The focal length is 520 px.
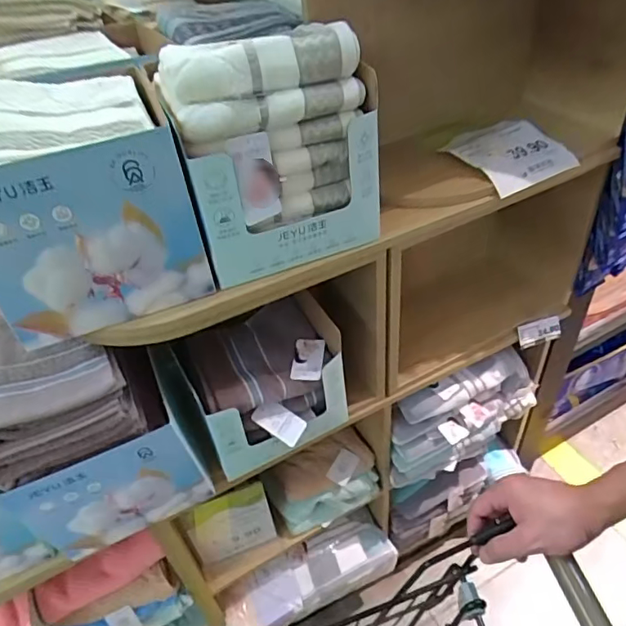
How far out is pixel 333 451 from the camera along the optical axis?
1.026 meters

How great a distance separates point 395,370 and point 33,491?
1.708 ft

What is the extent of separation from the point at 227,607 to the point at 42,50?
3.381 ft

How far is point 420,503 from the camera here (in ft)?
3.928

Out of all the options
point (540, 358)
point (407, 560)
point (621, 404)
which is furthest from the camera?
point (621, 404)

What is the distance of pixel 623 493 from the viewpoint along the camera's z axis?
18.48 inches

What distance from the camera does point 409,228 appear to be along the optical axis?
2.110 feet

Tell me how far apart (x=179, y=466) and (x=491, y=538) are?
1.244ft

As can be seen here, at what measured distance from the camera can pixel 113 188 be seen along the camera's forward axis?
0.458 meters

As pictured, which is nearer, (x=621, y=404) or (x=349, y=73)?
(x=349, y=73)

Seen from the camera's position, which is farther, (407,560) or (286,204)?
(407,560)

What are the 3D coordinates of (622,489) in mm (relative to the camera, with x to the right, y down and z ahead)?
(281, 160, 471)

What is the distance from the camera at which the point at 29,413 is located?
0.519 m

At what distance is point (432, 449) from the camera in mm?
993

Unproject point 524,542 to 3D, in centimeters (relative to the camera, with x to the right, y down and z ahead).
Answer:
(20.5, 22.3, 50.4)

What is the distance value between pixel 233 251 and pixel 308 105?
164mm

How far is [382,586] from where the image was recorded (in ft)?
4.378

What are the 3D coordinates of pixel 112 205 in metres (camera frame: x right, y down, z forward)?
(-0.181, -0.097, 0.467)

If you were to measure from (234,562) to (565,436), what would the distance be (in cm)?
116.0

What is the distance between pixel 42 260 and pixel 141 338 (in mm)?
129

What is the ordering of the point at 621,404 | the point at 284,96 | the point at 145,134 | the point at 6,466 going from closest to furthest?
the point at 145,134
the point at 284,96
the point at 6,466
the point at 621,404

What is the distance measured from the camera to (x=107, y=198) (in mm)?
462

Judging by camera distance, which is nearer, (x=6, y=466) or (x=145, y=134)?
(x=145, y=134)
